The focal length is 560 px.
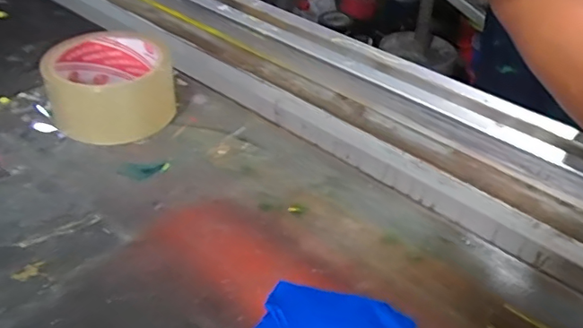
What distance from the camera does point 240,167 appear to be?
0.410 metres

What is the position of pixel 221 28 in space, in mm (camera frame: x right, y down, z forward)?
(-67, -131, 536)

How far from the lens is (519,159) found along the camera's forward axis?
40.1 centimetres

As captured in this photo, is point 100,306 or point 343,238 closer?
point 100,306

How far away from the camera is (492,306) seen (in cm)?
32.4

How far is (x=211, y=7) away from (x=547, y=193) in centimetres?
35.7

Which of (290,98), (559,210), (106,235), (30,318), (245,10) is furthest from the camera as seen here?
(245,10)

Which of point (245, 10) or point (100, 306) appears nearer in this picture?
point (100, 306)

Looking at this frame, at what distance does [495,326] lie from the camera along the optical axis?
0.314 metres

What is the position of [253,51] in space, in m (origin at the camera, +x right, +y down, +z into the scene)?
(-0.036, -0.106, 0.521)

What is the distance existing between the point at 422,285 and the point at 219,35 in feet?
1.062

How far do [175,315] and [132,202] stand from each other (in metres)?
0.096

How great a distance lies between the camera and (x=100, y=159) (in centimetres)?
40.3

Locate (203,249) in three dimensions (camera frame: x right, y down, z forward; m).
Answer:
(-0.055, 0.053, 0.343)

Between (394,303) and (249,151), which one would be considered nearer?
(394,303)

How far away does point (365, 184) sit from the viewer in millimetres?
403

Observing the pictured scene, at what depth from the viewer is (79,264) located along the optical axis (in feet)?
1.077

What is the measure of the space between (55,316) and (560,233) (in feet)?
1.041

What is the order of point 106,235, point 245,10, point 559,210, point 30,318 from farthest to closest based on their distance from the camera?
point 245,10
point 559,210
point 106,235
point 30,318

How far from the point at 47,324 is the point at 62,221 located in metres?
0.076

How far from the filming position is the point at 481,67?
1251mm

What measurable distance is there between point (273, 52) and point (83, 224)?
241 millimetres

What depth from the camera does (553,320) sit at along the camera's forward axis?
0.320m
